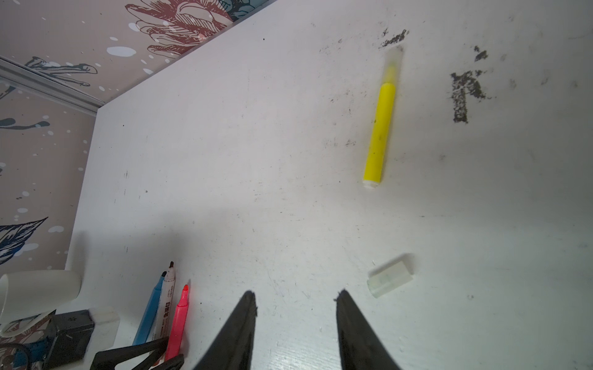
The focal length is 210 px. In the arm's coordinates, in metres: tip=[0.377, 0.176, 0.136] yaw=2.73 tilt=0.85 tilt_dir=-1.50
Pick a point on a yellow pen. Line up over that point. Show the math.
Yellow pen: pixel (380, 128)
Where the gripper would land: (355, 271)
Error right in the image ≈ 0.037 m
Error up in the image ≈ 0.126 m
Image right, in the arm's axes = (cos(yaw), sin(yaw)) = (cos(2.73), sin(2.73)) = (-0.916, 0.400)
Image up, in the arm's axes = (-sin(yaw), cos(yaw)) = (-0.400, -0.916)
Move = error right × image right + error up × image up = 0.037 × (-0.916, 0.400) + 0.126 × (-0.400, -0.916) = (-0.084, -0.101) m
Goal = tip + move = (0.377, 0.176) + (-0.084, -0.101) = (0.293, 0.075) m
Length of the move = √((-0.084)² + (-0.101)²) = 0.131 m
Lined up before the move (within 0.02 m)? 0.131 ≥ 0.02, so no
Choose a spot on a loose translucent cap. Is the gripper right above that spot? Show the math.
Loose translucent cap: pixel (389, 277)
Where the gripper would land: (355, 271)
Error right in the image ≈ 0.031 m
Error up in the image ≈ -0.002 m
Image right, in the arm's axes = (cos(yaw), sin(yaw)) = (cos(2.73), sin(2.73)) = (-0.916, 0.400)
Image up, in the arm's axes = (-sin(yaw), cos(yaw)) = (-0.400, -0.916)
Move = error right × image right + error up × image up = 0.031 × (-0.916, 0.400) + (-0.002) × (-0.400, -0.916) = (-0.028, 0.014) m
Goal = tip + move = (0.377, 0.176) + (-0.028, 0.014) = (0.349, 0.190) m
Length of the move = √((-0.028)² + 0.014²) = 0.031 m
Lined up (within 0.02 m)? 0.031 ≥ 0.02, so no
